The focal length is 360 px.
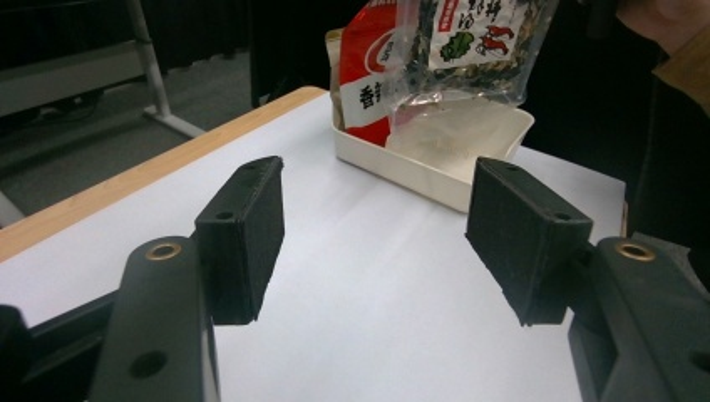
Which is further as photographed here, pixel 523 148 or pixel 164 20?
pixel 164 20

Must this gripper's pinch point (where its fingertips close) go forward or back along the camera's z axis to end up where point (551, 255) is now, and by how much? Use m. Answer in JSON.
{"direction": "back", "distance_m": 0.030}

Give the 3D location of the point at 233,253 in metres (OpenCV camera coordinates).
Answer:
(-0.025, 0.011, 0.076)

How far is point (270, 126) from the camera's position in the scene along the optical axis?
22.56 inches

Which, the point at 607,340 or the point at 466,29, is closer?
the point at 607,340

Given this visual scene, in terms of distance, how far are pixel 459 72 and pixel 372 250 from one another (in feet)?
0.660

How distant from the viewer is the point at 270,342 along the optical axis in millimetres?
297

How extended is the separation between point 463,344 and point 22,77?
5.785 feet

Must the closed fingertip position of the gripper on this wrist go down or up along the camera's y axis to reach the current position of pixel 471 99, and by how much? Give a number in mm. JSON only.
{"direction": "up", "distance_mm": 105}

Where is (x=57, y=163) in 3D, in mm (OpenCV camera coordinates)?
(-1257, -162, 1524)

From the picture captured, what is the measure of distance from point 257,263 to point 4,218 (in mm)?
1629

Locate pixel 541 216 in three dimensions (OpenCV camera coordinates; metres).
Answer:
(0.040, 0.003, 0.078)

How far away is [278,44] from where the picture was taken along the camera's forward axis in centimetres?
156.6

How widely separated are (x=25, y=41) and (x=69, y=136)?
41.3cm

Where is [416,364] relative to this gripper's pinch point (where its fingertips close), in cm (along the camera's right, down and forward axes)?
(4.5, 13.7, 18.6)

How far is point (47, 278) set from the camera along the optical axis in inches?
12.90

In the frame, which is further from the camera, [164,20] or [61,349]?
[164,20]

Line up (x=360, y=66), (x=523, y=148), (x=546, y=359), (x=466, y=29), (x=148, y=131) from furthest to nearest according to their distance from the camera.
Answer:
(x=148, y=131) → (x=523, y=148) → (x=360, y=66) → (x=466, y=29) → (x=546, y=359)

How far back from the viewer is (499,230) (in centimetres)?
9.4

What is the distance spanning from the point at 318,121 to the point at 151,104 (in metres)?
1.783

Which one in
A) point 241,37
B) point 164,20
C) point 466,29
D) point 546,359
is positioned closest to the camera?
point 546,359

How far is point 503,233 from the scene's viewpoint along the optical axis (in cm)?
9.3

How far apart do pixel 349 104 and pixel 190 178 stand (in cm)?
22.0

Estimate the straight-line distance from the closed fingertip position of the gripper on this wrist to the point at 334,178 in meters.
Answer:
0.374

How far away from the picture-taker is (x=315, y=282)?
1.140ft

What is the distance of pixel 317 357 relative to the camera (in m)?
0.291

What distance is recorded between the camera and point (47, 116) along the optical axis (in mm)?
1782
